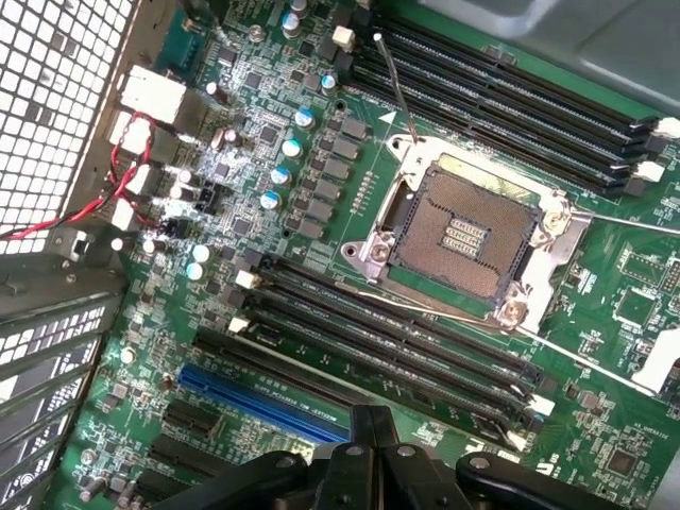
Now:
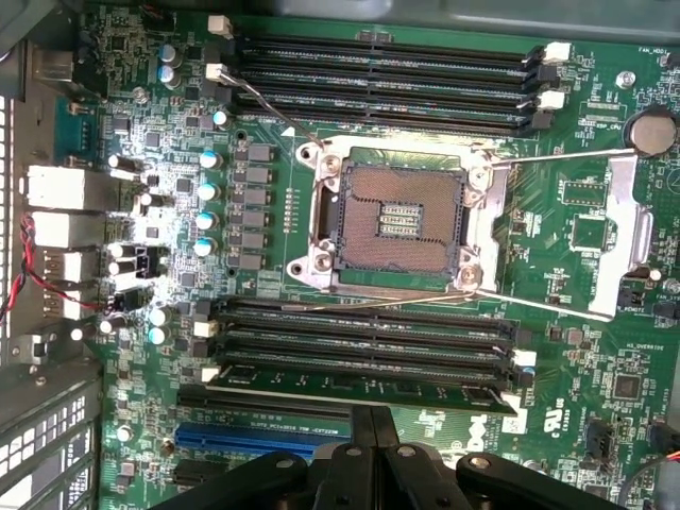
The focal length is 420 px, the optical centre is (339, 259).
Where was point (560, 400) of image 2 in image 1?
[555, 455]
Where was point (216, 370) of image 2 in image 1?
[244, 323]
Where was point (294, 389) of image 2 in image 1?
[317, 365]
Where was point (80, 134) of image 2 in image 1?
[186, 51]
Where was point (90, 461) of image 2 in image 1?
[86, 372]
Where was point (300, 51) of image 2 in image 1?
[424, 44]
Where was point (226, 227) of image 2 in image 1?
[296, 189]
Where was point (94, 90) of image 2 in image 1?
[214, 13]
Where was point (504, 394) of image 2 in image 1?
[511, 433]
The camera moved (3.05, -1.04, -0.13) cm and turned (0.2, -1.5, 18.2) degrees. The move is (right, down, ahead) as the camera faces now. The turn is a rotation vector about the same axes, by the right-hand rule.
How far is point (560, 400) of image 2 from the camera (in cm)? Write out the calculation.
In image 1: (555, 455)
Lens distortion: small
Corrected for the turn = (555, 455) rotated by (-0.2, 1.5, -18.2) degrees = (621, 379)
Disparity in x = 621 - 560 = 61 px
Pixels from centre = 621 - 339 = 282 px
Depth = (focal length · move right - pixels from centre · move ahead) / disparity = (420 · 3.05 - 282 · (-0.13)) / 61 = (1281 - (-36.66)) / 61 = 1317.66 / 61 = 21.6 cm
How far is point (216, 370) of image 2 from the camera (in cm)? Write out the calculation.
In image 1: (244, 323)
Lens distortion: small
Corrected for the turn = (244, 323) rotated by (-0.2, 1.5, -18.2) degrees = (280, 349)
Disparity in x = 280 - 216 = 64 px
Pixels from centre = 280 - 339 = -59 px
Depth = (focal length · move right - pixels from centre · move ahead) / disparity = (420 · 3.05 - (-59) · (-0.13)) / 64 = (1281 - 7.67) / 64 = 1273.33 / 64 = 19.9 cm
